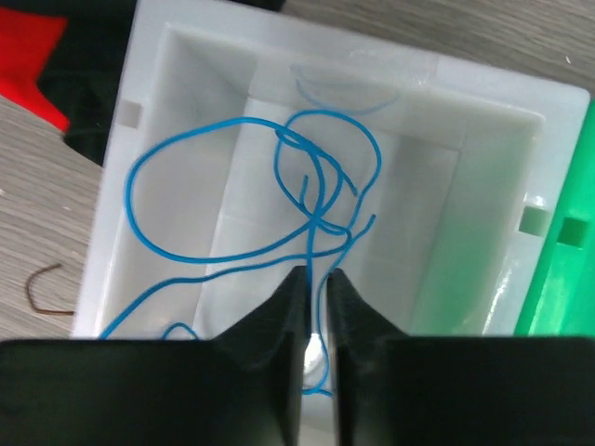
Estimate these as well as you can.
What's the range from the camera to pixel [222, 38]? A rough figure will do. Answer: about 0.11 m
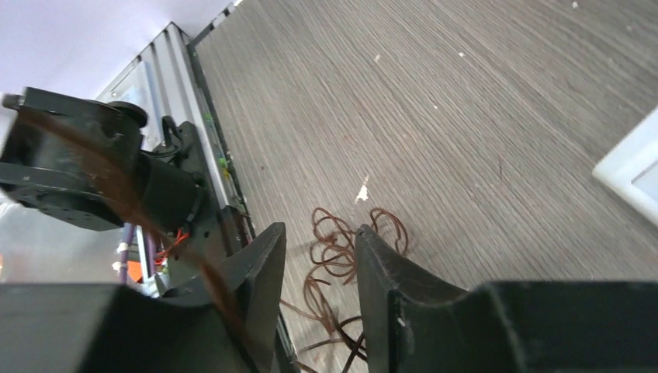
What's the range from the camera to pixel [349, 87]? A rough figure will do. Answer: about 0.29 m
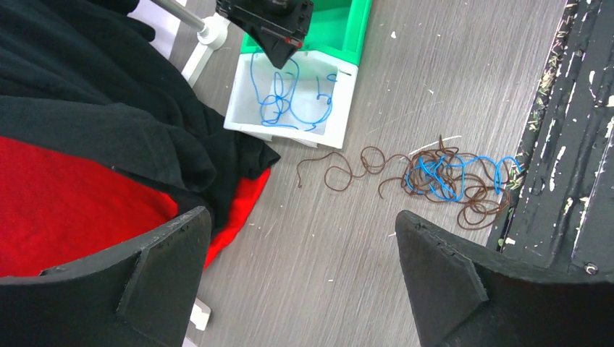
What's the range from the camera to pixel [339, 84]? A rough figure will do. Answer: about 0.43 m
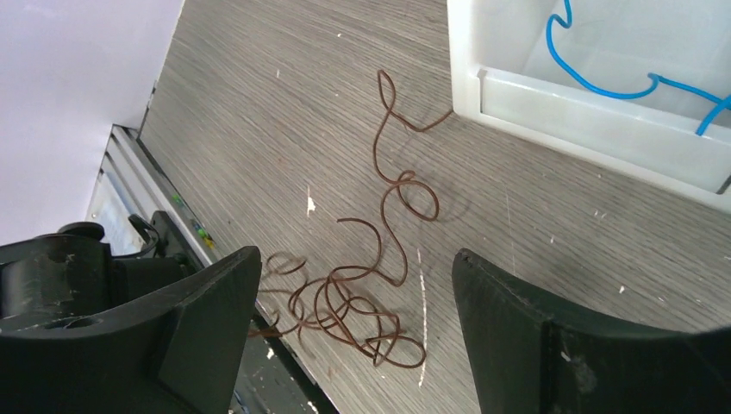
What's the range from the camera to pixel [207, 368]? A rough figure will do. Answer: about 0.10 m
